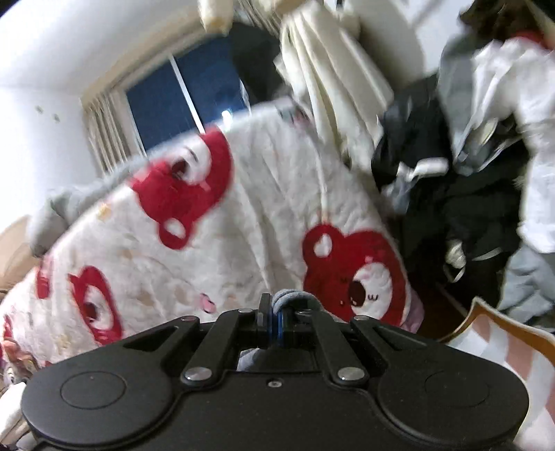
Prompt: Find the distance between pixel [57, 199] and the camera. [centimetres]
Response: Roughly 60.9 cm from the viewpoint.

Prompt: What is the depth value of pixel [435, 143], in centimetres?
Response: 35.0 cm, roughly.

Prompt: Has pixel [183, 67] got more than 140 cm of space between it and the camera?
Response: yes

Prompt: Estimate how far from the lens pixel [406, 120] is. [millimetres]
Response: The camera is 449 mm from pixel [406, 120].

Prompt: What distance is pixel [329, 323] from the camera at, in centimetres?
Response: 8.8 cm.

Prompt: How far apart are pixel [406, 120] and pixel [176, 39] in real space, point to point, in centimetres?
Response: Just about 263.8 cm.

